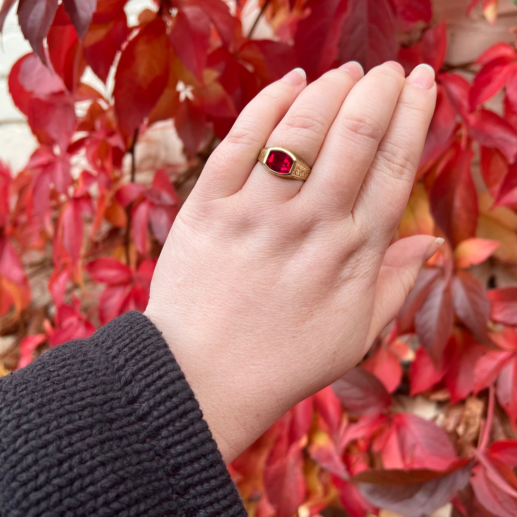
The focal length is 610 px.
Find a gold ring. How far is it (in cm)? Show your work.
Location: (284, 163)
Edge pixels: (258, 153), (309, 173)
Apparent size = √((309 - 258)² + (173 - 153)²) = 55 px
True size ≈ 2.0 cm
Depth = focal length × true size / apparent size = 610 × 2.0 / 55 = 22.2 cm
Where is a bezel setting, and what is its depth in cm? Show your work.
Location: (282, 151)
Edge pixels: (266, 154), (294, 168)
Apparent size = √((294 - 266)² + (168 - 154)²) = 31 px
True size ≈ 1.1 cm
Depth = focal length × true size / apparent size = 610 × 1.1 / 31 = 21.6 cm
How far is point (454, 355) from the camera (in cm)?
31.9
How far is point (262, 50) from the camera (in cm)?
27.6
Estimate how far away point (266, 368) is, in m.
0.220
